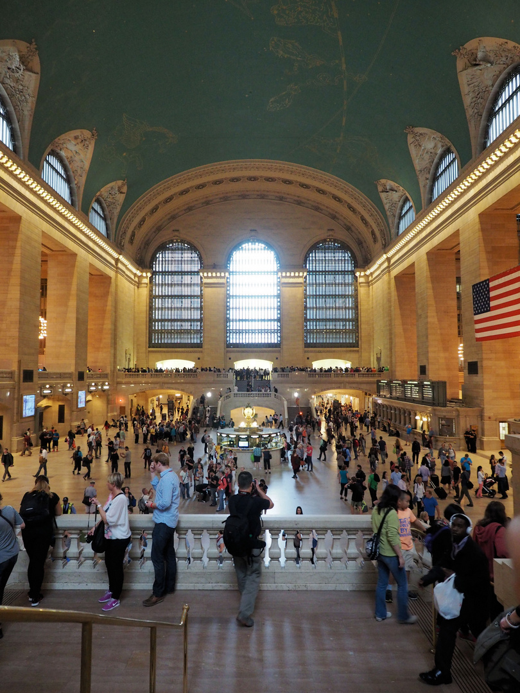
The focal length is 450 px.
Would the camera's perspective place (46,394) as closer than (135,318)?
Yes

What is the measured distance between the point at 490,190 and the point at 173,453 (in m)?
16.4

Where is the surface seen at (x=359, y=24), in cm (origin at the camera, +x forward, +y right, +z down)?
(1820, 400, -1302)

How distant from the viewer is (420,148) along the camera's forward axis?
77.4ft

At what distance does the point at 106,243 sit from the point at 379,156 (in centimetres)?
1735

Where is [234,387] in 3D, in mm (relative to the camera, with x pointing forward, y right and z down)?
(29219, -1642, 2640)

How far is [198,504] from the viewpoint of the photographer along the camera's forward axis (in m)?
11.1

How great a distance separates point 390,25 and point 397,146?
7.39 meters

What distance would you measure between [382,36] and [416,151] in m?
6.71

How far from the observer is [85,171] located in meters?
24.0

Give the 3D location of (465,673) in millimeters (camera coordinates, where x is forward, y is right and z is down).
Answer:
(2891, 1314, 2096)

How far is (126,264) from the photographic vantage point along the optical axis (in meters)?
33.0

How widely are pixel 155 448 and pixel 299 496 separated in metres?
9.37

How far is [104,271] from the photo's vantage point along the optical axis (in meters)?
29.3

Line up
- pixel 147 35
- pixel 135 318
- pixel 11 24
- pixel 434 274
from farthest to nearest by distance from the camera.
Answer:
pixel 135 318
pixel 434 274
pixel 147 35
pixel 11 24

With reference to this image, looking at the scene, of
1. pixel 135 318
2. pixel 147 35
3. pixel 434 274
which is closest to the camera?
pixel 147 35

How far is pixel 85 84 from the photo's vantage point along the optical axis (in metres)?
19.4

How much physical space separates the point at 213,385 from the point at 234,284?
11150 millimetres

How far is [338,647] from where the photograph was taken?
3135 mm

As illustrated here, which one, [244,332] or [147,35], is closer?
[147,35]

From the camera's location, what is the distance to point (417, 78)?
19.8 metres

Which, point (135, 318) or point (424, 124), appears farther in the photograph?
point (135, 318)

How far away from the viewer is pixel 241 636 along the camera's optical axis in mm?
3240
